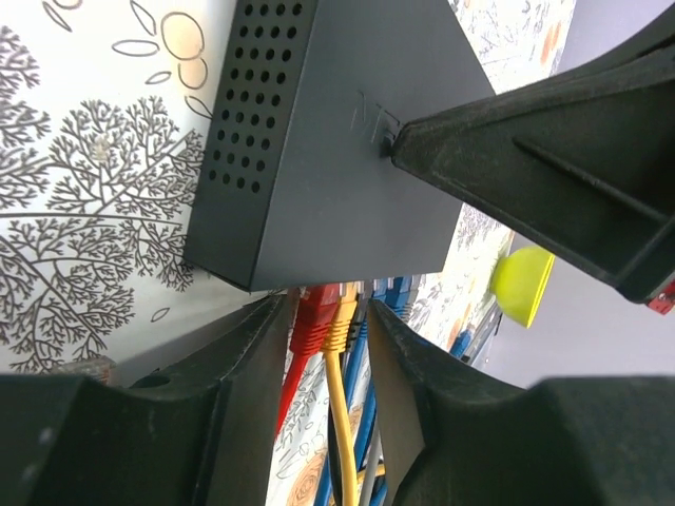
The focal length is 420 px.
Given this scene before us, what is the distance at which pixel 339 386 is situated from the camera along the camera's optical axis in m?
0.163

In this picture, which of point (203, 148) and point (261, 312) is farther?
point (261, 312)

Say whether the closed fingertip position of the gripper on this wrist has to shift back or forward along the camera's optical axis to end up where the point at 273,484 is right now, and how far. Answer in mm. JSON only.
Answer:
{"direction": "forward", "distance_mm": 43}

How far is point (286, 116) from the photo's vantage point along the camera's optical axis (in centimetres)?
9.2

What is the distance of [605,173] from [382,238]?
0.235 ft

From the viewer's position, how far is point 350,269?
0.444ft

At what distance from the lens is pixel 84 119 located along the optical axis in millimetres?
79

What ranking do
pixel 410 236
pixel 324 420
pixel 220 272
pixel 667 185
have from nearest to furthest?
pixel 220 272, pixel 667 185, pixel 410 236, pixel 324 420

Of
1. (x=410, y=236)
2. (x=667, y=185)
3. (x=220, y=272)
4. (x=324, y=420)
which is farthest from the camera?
(x=324, y=420)

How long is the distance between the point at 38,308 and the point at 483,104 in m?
0.127

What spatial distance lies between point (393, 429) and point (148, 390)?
0.051m

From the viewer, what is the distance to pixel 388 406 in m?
0.098

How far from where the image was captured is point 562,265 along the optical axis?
61.5 cm

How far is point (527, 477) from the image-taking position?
3.7 centimetres

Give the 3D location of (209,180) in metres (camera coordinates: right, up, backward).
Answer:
(-0.030, 0.019, -0.104)

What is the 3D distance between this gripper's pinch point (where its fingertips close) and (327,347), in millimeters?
21

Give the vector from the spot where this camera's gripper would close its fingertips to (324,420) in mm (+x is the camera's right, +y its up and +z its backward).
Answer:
(-1, -69, -70)

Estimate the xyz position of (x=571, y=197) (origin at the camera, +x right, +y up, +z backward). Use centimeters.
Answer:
(7.6, 1.9, -12.8)

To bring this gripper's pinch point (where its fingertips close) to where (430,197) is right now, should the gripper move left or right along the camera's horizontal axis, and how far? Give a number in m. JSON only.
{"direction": "right", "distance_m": 0.045}

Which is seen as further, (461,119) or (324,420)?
(324,420)

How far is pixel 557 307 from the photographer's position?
0.642m

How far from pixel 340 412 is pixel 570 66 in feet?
1.830

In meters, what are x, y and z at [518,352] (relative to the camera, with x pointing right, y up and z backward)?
(0.328, -0.166, -0.712)

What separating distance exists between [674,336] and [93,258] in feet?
2.326

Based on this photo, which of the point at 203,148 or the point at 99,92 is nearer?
the point at 99,92

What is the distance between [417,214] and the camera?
170 millimetres

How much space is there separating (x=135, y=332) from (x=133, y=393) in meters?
0.070
